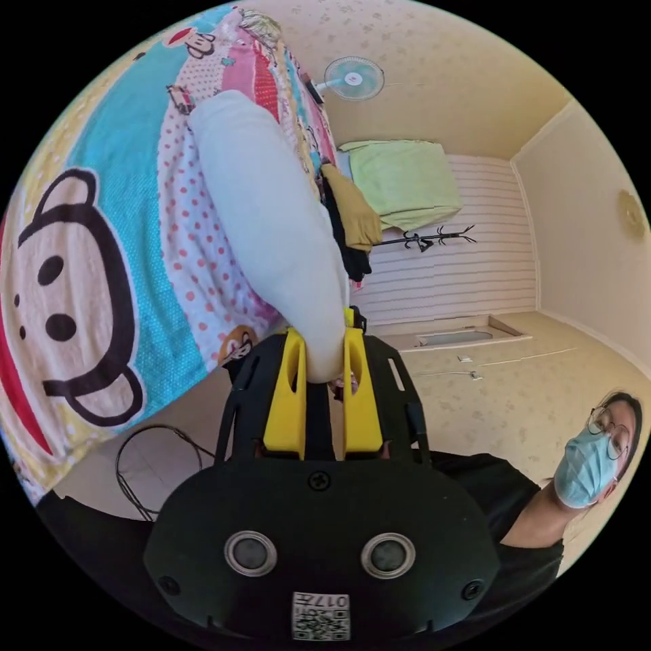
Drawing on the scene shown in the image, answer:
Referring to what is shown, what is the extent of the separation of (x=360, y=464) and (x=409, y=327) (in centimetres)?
237.3

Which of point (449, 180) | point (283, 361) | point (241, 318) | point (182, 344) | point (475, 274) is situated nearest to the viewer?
point (283, 361)

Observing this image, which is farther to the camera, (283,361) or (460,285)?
(460,285)

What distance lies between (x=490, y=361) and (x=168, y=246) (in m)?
1.564

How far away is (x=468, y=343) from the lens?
1356 millimetres

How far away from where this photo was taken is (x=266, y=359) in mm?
94

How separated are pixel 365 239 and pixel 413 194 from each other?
4.399 feet

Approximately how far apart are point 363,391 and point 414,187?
1.969m

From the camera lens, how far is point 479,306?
72.56 inches

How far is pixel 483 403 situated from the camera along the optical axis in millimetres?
725

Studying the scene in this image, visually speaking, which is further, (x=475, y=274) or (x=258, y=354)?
(x=475, y=274)

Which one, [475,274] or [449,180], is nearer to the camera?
[449,180]

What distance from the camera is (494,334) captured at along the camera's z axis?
1547 mm

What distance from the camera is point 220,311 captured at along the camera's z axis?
158 mm

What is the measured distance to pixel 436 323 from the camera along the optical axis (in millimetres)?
2097

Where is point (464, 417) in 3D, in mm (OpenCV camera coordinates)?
(620, 384, 693)

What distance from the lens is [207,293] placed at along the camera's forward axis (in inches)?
5.77

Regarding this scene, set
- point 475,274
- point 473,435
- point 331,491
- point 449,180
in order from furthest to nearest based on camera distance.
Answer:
point 475,274 → point 449,180 → point 473,435 → point 331,491

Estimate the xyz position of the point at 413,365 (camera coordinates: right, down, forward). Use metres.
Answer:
(0.596, 0.231, 1.263)

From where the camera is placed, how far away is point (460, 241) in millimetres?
1629

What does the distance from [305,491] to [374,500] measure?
0.020 metres

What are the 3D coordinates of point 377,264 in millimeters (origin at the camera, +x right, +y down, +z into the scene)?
(545, -764, 2019)

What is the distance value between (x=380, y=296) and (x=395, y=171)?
1.342m
